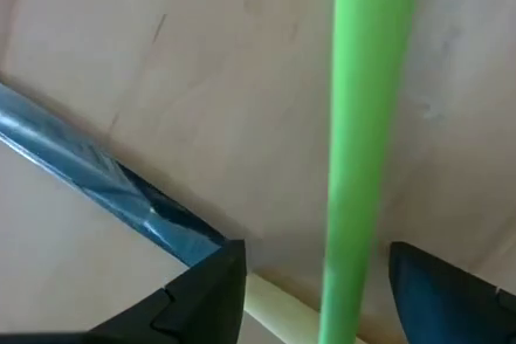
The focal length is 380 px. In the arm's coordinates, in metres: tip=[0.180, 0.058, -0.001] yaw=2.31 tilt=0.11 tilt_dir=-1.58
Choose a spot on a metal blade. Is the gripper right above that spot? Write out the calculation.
Metal blade: pixel (48, 142)
Spot straight below the gripper: (318, 256)
Error right in the picture ~ -0.076 m
Error up in the picture ~ 0.033 m
Picture right, in the arm's axes = (cos(yaw), sin(yaw)) = (cos(2.31), sin(2.31)) = (-0.674, 0.739)
Picture up, in the arm's axes = (-sin(yaw), cos(yaw)) = (-0.739, -0.674)
Move = error right * picture right + error up * picture up = -0.076 * (-0.674, 0.739) + 0.033 * (-0.739, -0.674) = (0.027, -0.078) m
Target = tip + move = (0.180, 0.058) + (0.027, -0.078) = (0.207, -0.020) m
Distance to move = sqrt(0.027**2 + (-0.078)**2) = 0.083 m
Lined up (within 0.02 m)? 0.083 >= 0.02, so no
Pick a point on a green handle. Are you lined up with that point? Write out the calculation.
Green handle: pixel (365, 152)
Spot straight below the gripper: (318, 256)
Error right in the picture ~ 0.011 m
Error up in the picture ~ 0.030 m
Picture right, in the arm's axes = (cos(yaw), sin(yaw)) = (cos(2.31), sin(2.31)) = (-0.674, 0.739)
Picture up, in the arm's axes = (-sin(yaw), cos(yaw)) = (-0.739, -0.674)
Move = error right * picture right + error up * picture up = 0.011 * (-0.674, 0.739) + 0.030 * (-0.739, -0.674) = (-0.030, -0.012) m
Target = tip + move = (0.180, 0.058) + (-0.030, -0.012) = (0.150, 0.046) m
Distance to move = sqrt((-0.030)**2 + (-0.012)**2) = 0.032 m
Lined up (within 0.02 m)? 0.032 >= 0.02, so no
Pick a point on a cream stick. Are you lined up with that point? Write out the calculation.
Cream stick: pixel (279, 308)
Spot straight below the gripper: (318, 256)
Error right in the picture ~ -0.012 m
Error up in the picture ~ -0.018 m
Picture right, in the arm's axes = (cos(yaw), sin(yaw)) = (cos(2.31), sin(2.31)) = (-0.674, 0.739)
Picture up, in the arm's axes = (-sin(yaw), cos(yaw)) = (-0.739, -0.674)
Move = error right * picture right + error up * picture up = -0.012 * (-0.674, 0.739) + (-0.018) * (-0.739, -0.674) = (0.021, 0.003) m
Target = tip + move = (0.180, 0.058) + (0.021, 0.003) = (0.201, 0.061) m
Distance to move = sqrt(0.021**2 + 0.003**2) = 0.021 m
Lined up (within 0.02 m)? 0.021 >= 0.02, so no
